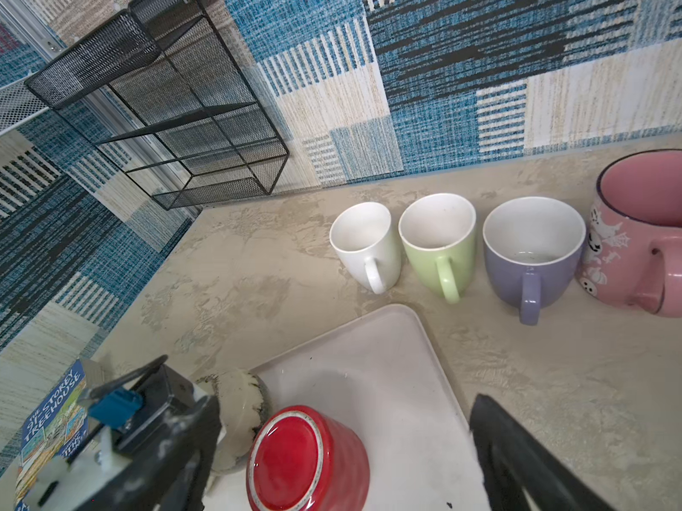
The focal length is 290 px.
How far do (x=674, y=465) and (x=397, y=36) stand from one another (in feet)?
1.748

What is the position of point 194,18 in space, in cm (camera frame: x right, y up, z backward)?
(-22.9, 34.8, -44.9)

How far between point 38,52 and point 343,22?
63.8 centimetres

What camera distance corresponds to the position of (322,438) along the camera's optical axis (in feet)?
0.780

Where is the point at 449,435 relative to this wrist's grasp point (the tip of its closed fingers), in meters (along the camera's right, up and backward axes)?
(0.104, -0.113, -0.182)

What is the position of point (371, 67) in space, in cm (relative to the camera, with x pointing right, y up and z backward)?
(5.0, 29.0, -47.0)

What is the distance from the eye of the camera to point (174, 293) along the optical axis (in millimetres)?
623

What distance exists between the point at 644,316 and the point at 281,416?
0.357m

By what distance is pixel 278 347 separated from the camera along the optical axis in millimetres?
425

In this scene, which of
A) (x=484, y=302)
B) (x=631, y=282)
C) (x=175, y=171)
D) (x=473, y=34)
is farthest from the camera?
(x=175, y=171)

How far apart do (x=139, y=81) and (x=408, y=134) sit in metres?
0.573

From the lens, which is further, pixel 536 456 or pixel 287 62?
pixel 287 62

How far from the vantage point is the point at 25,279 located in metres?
0.572

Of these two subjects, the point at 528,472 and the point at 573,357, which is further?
the point at 573,357

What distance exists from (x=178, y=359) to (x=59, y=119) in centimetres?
56.1

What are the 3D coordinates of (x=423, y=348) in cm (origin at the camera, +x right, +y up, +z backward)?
(9.7, -10.2, -33.6)

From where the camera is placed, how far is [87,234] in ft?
2.163

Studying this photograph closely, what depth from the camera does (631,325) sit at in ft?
0.899

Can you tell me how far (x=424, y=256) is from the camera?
0.304m

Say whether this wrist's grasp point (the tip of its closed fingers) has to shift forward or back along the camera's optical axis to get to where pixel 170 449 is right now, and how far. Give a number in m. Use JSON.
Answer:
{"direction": "back", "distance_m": 0.023}

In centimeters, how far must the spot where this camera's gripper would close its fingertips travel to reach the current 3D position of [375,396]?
25.5

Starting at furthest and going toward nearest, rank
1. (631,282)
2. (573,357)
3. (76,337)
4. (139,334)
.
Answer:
(76,337), (139,334), (573,357), (631,282)

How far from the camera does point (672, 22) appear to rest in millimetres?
334

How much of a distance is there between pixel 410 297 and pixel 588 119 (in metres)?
0.379

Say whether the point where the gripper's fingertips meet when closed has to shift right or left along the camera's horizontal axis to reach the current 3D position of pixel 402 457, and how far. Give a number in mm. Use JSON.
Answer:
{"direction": "right", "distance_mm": 60}

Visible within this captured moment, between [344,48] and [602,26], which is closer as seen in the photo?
[602,26]

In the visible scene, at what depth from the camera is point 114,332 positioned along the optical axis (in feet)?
2.035
